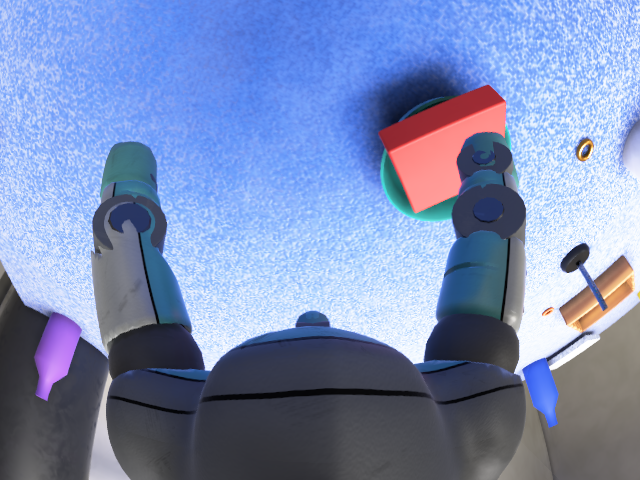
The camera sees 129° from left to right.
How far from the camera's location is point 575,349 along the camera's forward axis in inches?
29.19

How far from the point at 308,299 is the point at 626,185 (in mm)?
550

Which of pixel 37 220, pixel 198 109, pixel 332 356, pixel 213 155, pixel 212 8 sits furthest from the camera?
pixel 37 220

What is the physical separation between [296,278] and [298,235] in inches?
2.96

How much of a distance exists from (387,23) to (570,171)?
283mm

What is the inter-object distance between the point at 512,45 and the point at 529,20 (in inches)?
1.26

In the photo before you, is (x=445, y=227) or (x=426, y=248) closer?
(x=445, y=227)

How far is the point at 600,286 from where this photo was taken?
0.421m

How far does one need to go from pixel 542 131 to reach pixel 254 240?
0.334m

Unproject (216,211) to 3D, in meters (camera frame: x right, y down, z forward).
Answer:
(-0.105, -0.029, 0.274)

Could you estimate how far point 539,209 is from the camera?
0.945 ft

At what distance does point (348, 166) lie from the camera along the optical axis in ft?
0.807

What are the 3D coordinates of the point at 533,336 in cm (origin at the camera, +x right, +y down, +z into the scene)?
(61.7, 27.9, 62.4)

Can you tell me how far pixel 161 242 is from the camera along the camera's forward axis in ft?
0.230

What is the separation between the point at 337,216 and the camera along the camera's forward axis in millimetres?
287

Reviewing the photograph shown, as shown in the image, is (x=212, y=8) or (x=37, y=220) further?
(x=37, y=220)

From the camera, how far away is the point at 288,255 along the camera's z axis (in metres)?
0.324

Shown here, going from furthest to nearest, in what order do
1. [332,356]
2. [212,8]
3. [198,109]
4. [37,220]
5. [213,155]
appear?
1. [37,220]
2. [213,155]
3. [198,109]
4. [212,8]
5. [332,356]

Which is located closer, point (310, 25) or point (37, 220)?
point (310, 25)

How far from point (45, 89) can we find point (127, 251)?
0.274 meters

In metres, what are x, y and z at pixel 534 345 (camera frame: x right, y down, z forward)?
(0.698, 0.343, 0.692)

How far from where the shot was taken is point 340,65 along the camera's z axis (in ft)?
0.598

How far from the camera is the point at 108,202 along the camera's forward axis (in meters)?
0.066
